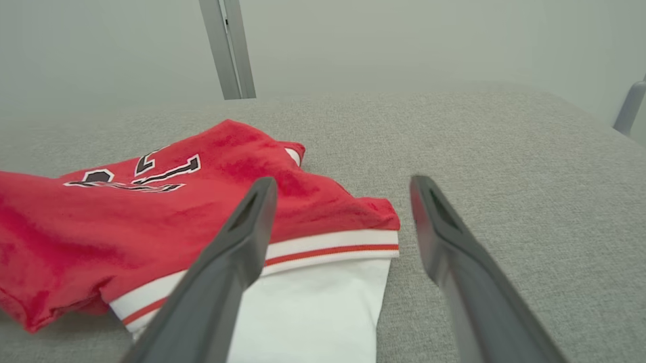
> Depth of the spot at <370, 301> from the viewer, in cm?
19.9 cm.
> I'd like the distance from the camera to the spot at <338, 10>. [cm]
67.7 cm.
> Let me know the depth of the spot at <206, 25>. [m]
0.690 m.
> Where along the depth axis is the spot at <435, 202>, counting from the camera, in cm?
9.5 cm.
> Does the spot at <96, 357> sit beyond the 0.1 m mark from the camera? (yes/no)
Yes.
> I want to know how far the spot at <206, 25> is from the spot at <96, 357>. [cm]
66.9 cm.
